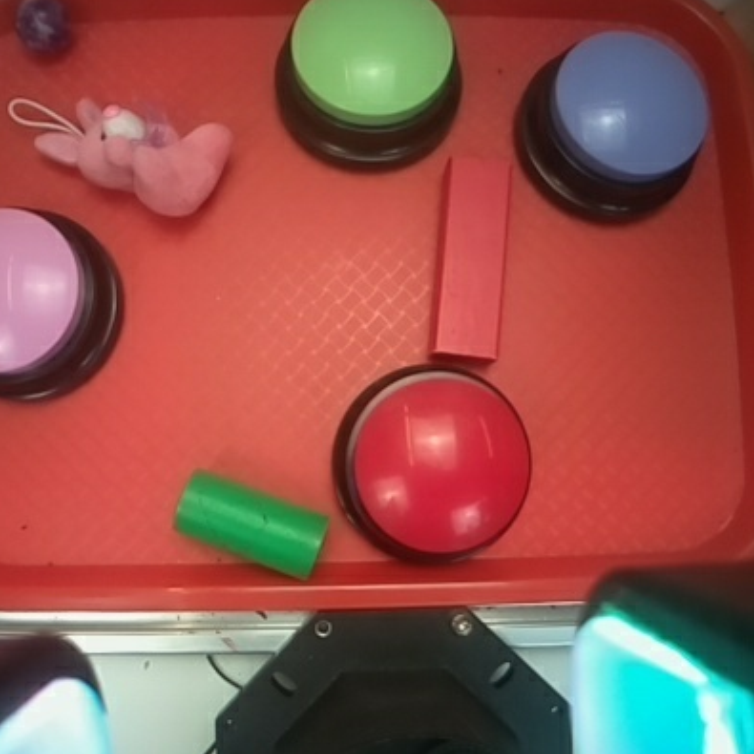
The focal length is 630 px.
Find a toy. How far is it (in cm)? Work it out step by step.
Position in the image: (128, 151)
Edge pixels: (107, 188), (122, 109)
Size in the image = √((122 − 107)² + (188 − 109)²) = 80 px
Physical size ≈ 3.4 cm
Distance from the camera = focal length × physical size / size in the image = 630 × 3.4 / 80 = 26.8 cm
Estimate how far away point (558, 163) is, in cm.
28.1
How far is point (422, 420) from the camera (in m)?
0.256
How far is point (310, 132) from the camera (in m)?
0.286
